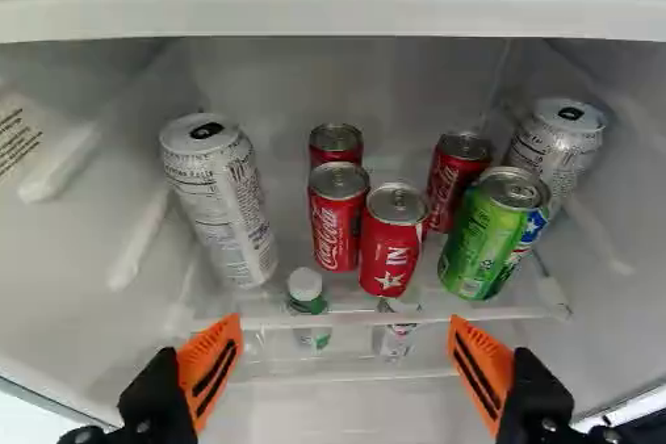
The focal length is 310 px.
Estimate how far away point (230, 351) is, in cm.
16.9
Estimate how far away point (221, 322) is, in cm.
16.9
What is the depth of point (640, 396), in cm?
24.5
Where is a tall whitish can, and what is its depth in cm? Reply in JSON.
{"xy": [225, 209], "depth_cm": 24.0}
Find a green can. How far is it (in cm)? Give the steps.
Pixel: (480, 243)
Edges: (448, 289), (524, 169)
Size in pixels = √((524 - 448)² + (289 - 169)²) = 142 px
Actual size ≈ 12.5 cm
Distance from the camera = focal length × actual size / size in pixels = 310 × 12.5 / 142 = 27.3 cm
